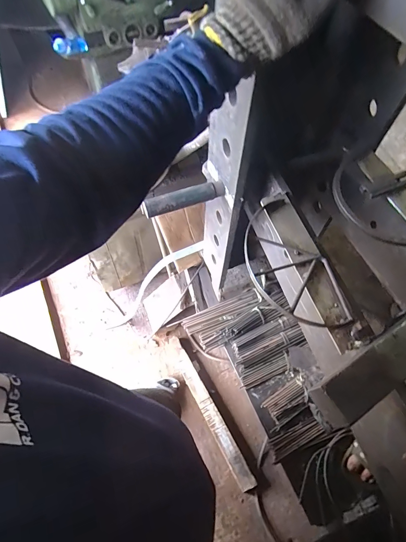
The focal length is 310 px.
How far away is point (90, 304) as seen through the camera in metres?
1.462

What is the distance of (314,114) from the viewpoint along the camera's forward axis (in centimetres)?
55.4

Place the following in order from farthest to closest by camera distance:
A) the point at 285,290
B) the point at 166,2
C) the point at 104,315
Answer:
the point at 166,2 > the point at 104,315 > the point at 285,290

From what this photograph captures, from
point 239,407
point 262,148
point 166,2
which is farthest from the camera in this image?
point 166,2

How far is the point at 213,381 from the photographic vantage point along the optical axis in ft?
4.315

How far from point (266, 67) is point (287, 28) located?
7.9cm

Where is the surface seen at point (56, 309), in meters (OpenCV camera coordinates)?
(-0.690, 0.183, 1.444)

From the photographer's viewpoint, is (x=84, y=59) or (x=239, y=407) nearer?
(x=239, y=407)

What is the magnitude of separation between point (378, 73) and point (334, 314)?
1.417 feet

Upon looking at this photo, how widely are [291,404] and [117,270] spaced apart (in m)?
0.850

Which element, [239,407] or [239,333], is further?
[239,407]

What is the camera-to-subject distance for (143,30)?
1790 millimetres

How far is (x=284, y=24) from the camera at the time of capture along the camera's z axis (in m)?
0.280

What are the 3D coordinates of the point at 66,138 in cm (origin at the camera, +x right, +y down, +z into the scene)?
(-11.6, -11.2, 26.1)

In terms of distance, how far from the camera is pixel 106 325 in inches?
56.18

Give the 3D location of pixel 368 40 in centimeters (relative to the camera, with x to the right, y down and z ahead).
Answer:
(25.4, -35.2, 47.1)

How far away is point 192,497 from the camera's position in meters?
0.476

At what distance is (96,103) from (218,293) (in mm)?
804

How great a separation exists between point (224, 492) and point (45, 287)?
1.155m

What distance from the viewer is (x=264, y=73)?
36.6 centimetres

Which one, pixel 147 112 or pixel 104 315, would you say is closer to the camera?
pixel 147 112

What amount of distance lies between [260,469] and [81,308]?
1018 mm

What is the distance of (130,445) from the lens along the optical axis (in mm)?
488
